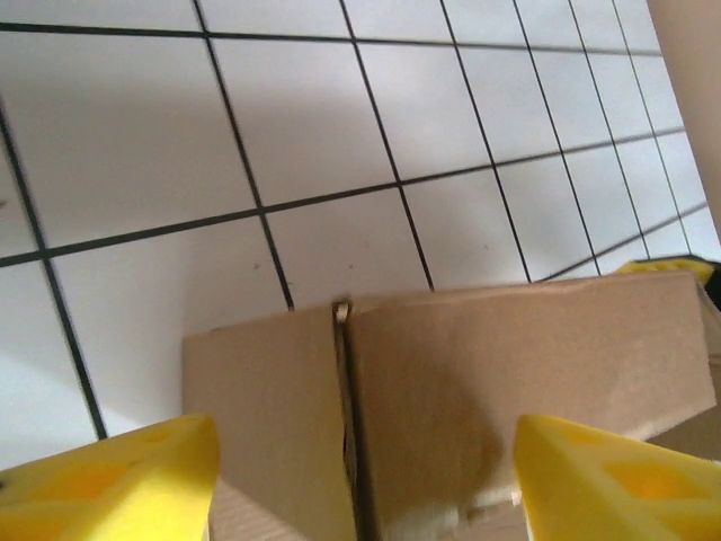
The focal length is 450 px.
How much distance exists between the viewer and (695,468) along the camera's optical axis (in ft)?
0.222

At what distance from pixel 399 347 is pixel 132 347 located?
160 mm

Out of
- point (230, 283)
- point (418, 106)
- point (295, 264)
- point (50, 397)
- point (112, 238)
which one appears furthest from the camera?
point (418, 106)

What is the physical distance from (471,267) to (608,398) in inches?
7.95

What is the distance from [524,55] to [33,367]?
0.427 meters

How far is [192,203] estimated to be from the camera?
8.72 inches

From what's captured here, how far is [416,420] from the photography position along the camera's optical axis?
0.080 meters

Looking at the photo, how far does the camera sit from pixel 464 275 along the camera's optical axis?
0.314m

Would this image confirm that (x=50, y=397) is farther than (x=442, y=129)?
No

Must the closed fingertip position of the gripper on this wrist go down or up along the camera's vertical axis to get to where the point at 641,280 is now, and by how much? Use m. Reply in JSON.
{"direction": "up", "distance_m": 0.032}

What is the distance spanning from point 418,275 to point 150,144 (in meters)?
0.172

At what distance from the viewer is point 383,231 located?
282 mm

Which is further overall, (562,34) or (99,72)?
(562,34)

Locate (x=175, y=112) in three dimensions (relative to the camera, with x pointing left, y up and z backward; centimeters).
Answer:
(9.3, 8.1, -22.4)

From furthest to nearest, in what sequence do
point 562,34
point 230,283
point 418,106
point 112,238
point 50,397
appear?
point 562,34
point 418,106
point 230,283
point 112,238
point 50,397

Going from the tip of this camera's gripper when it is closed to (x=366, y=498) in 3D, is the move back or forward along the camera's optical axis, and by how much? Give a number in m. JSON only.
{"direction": "back", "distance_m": 0.019}

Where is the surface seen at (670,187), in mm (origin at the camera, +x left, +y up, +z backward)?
(-365, 100, -516)

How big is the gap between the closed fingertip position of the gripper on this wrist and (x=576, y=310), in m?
0.068

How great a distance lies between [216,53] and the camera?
241 mm

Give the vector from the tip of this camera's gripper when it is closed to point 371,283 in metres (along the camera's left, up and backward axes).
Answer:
(-0.006, 0.028, -0.177)

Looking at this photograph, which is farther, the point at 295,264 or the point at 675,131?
the point at 675,131

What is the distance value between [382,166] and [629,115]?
0.363 m

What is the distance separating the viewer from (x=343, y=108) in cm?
28.0

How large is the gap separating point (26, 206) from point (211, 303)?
86mm

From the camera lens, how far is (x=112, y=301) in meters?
0.196

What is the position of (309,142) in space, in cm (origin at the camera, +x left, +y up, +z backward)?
(2.9, 7.7, -26.3)

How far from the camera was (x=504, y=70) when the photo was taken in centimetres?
37.8
